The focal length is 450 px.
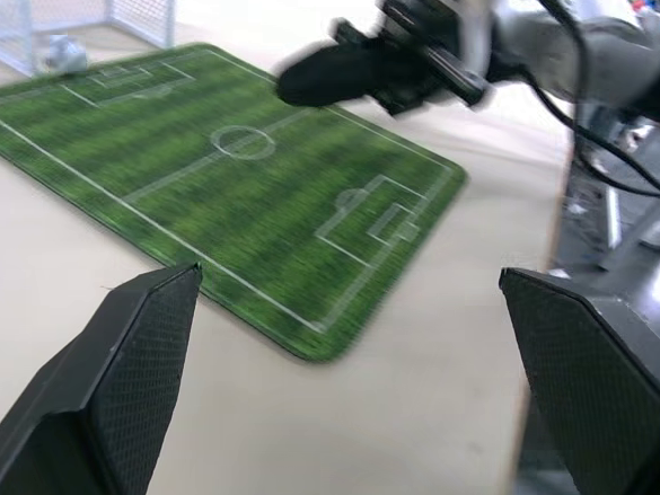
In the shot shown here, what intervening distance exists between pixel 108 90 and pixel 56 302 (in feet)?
0.529

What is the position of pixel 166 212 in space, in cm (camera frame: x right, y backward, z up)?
(-7.2, -19.3, 1.6)

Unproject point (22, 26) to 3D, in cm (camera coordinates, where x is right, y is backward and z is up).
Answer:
(-17.5, -24.6, 12.6)

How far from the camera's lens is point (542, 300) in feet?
0.280

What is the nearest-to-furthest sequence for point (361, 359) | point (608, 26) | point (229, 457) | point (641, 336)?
point (641, 336)
point (229, 457)
point (361, 359)
point (608, 26)

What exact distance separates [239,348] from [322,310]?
3.6 centimetres

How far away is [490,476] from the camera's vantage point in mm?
141

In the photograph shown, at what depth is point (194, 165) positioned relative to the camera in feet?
0.734

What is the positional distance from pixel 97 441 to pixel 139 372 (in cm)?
1.3

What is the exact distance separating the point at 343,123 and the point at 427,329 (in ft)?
0.567

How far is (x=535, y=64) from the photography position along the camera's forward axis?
0.907 feet

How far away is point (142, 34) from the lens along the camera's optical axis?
13.24 inches

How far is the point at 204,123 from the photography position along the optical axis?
0.259 m

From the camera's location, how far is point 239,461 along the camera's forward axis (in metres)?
0.127

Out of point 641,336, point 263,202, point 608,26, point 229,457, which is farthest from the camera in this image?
point 608,26

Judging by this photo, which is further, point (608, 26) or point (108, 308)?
point (608, 26)

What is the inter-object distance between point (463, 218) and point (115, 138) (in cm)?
19.2

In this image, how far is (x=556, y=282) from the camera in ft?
0.278

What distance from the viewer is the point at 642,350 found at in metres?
0.062

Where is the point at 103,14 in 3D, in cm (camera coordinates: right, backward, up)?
(-17.9, -34.4, 18.5)

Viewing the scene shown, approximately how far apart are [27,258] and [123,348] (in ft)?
0.419

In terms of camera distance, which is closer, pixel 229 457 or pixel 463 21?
pixel 229 457
